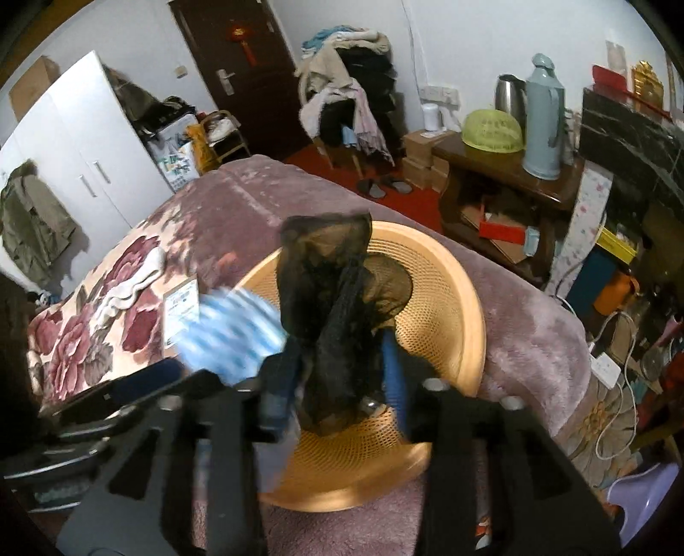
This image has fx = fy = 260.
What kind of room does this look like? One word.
Bedroom
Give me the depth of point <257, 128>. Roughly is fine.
The depth is 80 inches.
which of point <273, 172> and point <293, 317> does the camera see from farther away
Point <273, 172>, it's more distant.
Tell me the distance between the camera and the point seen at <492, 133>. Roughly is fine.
The point seen at <492, 133> sits about 28 inches away.
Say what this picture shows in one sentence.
A gripper is holding sheer black fabric over a round orange-tan basket in a cluttered room.
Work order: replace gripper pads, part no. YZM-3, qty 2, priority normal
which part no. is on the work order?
YZM-3
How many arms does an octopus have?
Eight
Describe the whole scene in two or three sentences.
Black gripper jaws in the foreground hold sheer dark fabric over a perforated round basket, which sits on a purplish plush cover next to floral fabric. Behind it are white cabinets with a green jacket hanging on them, a dark door and a chair piled with clothes. On the right, a wooden side table holds a blue-grey thermos, a kettle and a green perforated bowl, with more clutter and a white power strip beyond it.
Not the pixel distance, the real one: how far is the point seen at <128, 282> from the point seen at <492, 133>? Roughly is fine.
~50 inches
